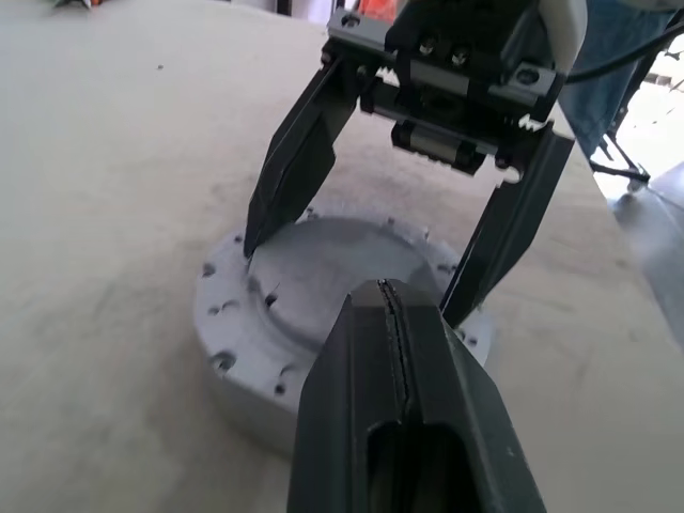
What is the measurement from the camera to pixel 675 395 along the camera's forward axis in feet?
0.59

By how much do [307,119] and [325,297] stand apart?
6.2 cm

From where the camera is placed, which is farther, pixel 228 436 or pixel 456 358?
pixel 228 436

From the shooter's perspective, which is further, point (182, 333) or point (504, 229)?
point (182, 333)

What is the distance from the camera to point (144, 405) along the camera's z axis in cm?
13.6

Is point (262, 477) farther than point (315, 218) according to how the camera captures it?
No

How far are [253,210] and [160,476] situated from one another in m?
0.09

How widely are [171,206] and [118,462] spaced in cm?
12.8

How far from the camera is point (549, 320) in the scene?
201 mm

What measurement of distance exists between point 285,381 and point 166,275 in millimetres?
96

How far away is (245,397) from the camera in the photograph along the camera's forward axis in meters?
0.11

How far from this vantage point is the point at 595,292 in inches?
8.81

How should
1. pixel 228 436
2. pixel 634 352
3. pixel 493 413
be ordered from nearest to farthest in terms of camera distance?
pixel 493 413
pixel 228 436
pixel 634 352

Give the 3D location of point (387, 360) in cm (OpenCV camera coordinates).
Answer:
(0.7, 1.6, 6.4)

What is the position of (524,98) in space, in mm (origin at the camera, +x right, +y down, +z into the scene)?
(53, -46, 120)

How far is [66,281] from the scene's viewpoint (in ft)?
0.55

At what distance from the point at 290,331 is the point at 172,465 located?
56 mm

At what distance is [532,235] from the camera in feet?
0.40

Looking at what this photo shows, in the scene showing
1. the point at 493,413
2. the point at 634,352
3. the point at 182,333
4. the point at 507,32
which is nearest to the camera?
the point at 493,413

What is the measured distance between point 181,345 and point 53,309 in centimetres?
5.1

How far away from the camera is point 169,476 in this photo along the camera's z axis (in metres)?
0.12

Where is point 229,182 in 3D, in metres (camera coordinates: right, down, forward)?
(-0.064, -0.044, 0.239)

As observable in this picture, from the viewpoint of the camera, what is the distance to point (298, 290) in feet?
0.41
